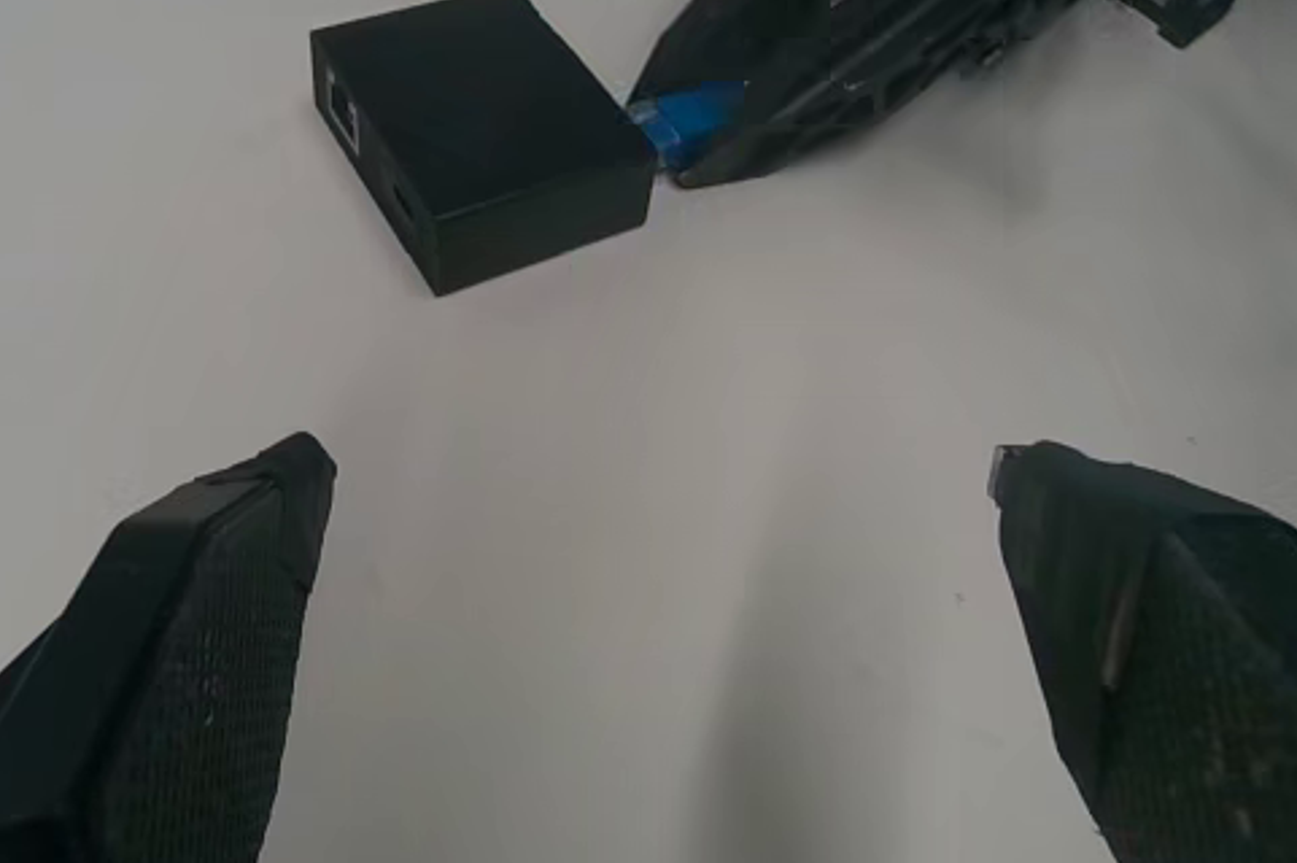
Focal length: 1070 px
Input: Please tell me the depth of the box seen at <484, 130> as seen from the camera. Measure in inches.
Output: 7.4 inches.
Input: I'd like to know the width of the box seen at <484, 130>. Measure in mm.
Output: 49 millimeters.
